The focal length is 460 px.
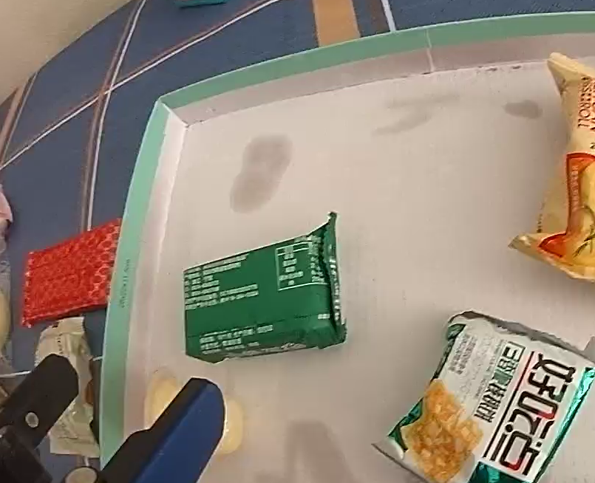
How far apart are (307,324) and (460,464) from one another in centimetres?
7.7

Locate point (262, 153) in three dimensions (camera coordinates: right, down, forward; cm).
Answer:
(-2.0, -4.8, 24.8)

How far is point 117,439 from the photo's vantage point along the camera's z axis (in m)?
0.206

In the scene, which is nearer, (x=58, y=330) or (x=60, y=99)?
(x=58, y=330)

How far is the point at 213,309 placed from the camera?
19.3 cm

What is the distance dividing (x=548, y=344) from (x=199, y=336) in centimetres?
13.9

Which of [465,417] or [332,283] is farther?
[332,283]

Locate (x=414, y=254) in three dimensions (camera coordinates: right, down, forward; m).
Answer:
(0.050, 0.006, 0.189)

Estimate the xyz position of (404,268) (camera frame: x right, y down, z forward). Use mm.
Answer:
(45, 12, 189)

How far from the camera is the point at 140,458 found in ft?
0.256

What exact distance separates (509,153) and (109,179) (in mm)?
263

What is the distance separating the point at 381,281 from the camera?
0.630ft

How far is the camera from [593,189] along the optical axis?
0.126 meters

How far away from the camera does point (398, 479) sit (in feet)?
0.525

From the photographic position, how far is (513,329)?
143mm

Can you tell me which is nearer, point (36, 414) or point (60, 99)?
point (36, 414)

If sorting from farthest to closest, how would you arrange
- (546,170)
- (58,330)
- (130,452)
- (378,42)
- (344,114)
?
1. (58,330)
2. (344,114)
3. (378,42)
4. (546,170)
5. (130,452)

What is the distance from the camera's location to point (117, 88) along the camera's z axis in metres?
0.349

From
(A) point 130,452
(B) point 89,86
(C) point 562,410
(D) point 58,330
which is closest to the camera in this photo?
(A) point 130,452

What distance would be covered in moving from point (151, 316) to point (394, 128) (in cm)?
16.4

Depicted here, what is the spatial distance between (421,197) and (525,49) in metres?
0.095

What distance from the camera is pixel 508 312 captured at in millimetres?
163

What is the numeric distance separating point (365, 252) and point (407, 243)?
1.9 centimetres
